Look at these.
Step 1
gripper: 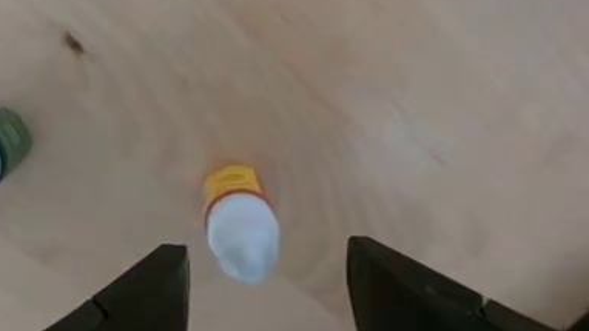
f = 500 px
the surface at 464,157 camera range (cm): 16.1
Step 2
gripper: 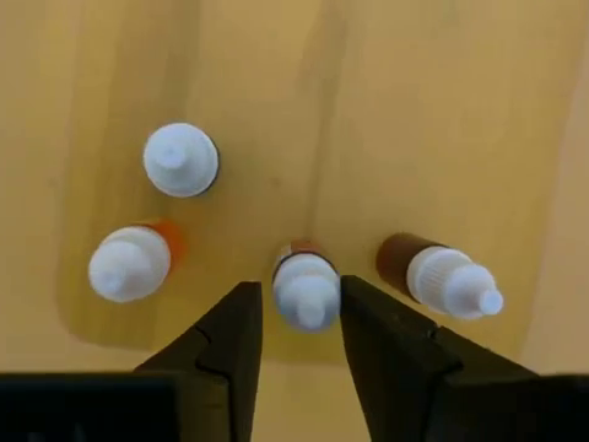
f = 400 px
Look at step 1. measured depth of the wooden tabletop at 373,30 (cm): 14.3
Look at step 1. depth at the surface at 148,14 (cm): 12.8
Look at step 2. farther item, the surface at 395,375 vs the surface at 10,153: surface at 10,153
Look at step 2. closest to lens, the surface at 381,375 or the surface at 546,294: surface at 381,375
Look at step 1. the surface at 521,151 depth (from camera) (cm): 16.5
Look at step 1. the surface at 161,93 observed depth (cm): 13.5
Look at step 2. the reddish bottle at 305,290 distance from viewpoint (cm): 9.7
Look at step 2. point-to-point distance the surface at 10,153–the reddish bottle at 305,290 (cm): 9.8
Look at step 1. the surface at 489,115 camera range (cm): 15.9
